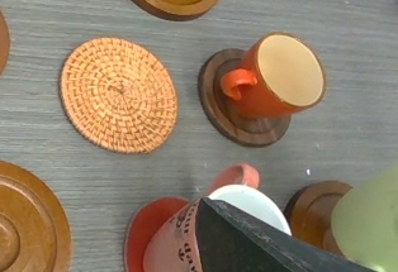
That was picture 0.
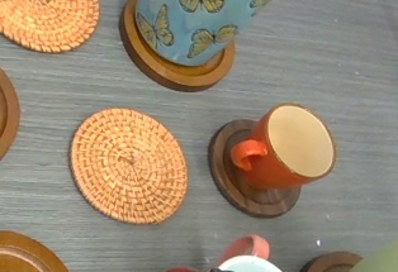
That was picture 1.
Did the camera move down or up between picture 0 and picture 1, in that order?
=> up
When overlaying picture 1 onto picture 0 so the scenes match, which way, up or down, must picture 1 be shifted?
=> up
